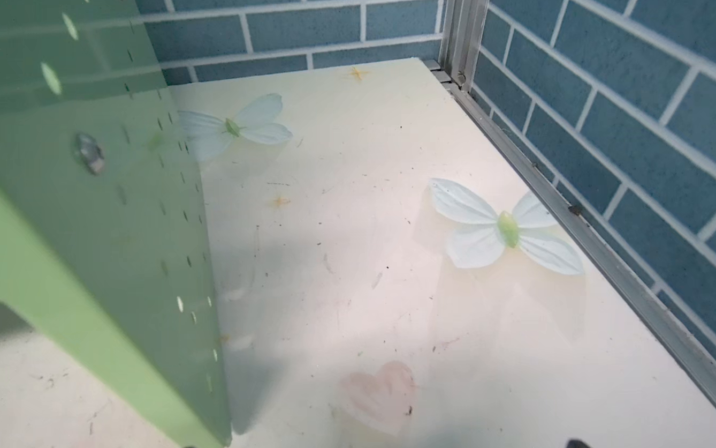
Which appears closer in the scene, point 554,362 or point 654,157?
point 554,362

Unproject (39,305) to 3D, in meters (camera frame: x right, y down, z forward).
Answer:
(-0.060, 0.015, 0.070)

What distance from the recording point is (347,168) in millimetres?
291

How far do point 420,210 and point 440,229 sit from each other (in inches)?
0.82

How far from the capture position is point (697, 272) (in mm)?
231

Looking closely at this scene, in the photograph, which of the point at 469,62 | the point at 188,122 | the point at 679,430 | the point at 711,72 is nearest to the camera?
the point at 679,430

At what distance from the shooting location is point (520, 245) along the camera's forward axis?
0.24 metres

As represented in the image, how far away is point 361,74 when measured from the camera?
0.40 metres

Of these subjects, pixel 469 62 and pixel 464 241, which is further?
pixel 469 62

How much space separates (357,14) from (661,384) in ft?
1.32

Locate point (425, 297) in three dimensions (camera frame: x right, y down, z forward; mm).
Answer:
(40, 41, 207)

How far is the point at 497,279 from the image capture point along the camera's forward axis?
216 millimetres

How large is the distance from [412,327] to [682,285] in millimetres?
205

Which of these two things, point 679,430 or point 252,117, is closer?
point 679,430

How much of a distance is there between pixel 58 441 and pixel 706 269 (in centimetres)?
37.2

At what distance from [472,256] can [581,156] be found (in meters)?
0.17

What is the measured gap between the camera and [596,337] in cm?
18.8

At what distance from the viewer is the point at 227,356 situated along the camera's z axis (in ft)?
0.60

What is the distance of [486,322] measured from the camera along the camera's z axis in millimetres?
195

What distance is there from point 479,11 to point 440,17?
1.72 inches

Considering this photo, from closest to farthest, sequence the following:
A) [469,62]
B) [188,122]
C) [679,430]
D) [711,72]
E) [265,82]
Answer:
1. [679,430]
2. [711,72]
3. [188,122]
4. [265,82]
5. [469,62]

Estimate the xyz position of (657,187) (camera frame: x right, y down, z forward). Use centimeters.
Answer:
(21.4, -2.4, 25.0)

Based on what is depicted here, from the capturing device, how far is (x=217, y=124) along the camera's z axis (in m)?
0.33
